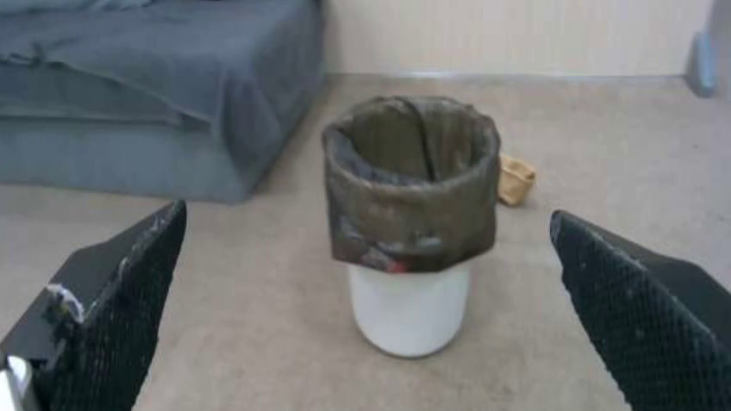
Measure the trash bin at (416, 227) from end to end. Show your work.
Physical span ≈ 23.9 cm
Opposite edges: (329, 227), (495, 227)
Apparent span = 495 − 329 = 166 px
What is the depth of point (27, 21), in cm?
132.1
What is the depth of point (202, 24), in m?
1.12
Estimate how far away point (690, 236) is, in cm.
81.5
